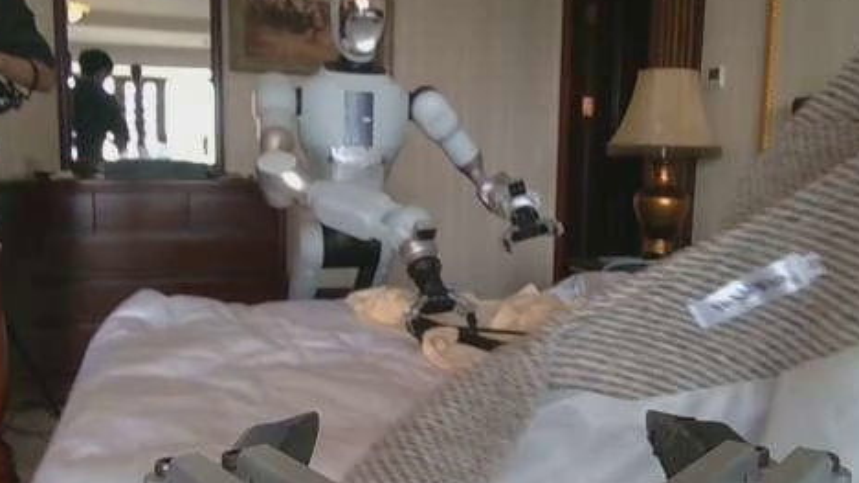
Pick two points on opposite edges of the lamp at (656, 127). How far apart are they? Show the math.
Physical size ≈ 61.9 cm
Edges: (641, 72), (684, 227)
Size in pixels = √((684 - 641)² + (227 - 72)²) = 161 px
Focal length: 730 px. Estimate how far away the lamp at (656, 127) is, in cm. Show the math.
Depth = focal length · physical size / size in pixels = 730 · 61.9 / 161 = 280.7 cm
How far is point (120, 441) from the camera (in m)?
0.824
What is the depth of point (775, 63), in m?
2.564
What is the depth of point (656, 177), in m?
2.821
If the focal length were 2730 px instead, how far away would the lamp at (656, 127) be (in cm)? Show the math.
Depth = focal length · physical size / size in pixels = 2730 · 61.9 / 161 = 1049.6 cm
